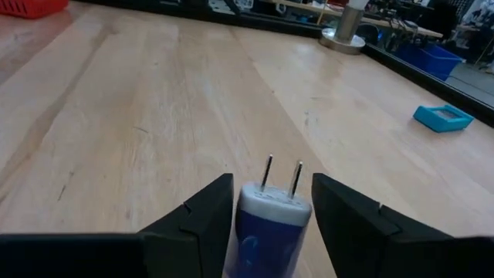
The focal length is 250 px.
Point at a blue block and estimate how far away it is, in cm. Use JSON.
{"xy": [444, 119], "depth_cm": 27.8}
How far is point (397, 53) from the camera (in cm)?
279.3
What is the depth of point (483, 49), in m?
4.541
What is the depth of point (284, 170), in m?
0.177
